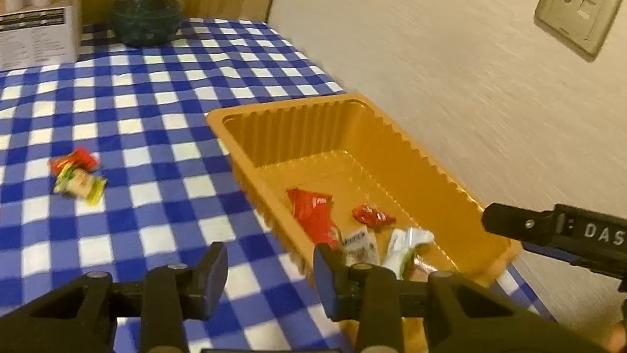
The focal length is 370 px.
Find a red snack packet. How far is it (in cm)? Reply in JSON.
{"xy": [368, 214], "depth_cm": 36.0}
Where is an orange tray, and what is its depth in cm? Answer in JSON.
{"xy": [337, 145], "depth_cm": 45.4}
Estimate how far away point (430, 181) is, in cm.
37.1
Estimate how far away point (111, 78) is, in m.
0.477
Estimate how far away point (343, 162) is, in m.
0.440
